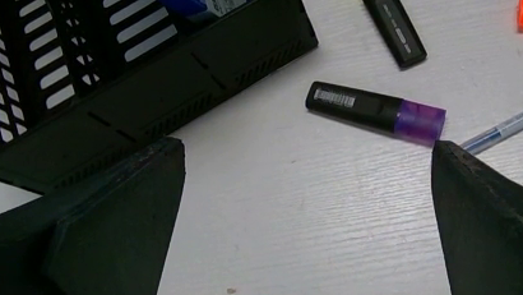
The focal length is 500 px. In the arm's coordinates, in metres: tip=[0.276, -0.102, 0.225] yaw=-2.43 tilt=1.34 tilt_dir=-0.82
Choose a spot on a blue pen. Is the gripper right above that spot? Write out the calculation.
Blue pen: at (495, 134)
Where the gripper would land: (368, 256)
Error right in the picture ≈ 0.094 m
Error up in the picture ≈ 0.080 m
Picture right, in the arm's axes = (cos(yaw), sin(yaw)) = (cos(-2.43), sin(-2.43)) = (-0.757, -0.653)
Picture up, in the arm's axes = (-sin(yaw), cos(yaw)) = (0.653, -0.757)
Move = error right * picture right + error up * picture up = 0.094 * (-0.757, -0.653) + 0.080 * (0.653, -0.757) = (-0.019, -0.122) m
New position = tip + move = (0.276, -0.102) + (-0.019, -0.122) = (0.257, -0.224) m
Length of the move = sqrt((-0.019)^2 + (-0.122)^2) = 0.123 m
Lined up (within 0.02 m)? 0.123 >= 0.02, so no
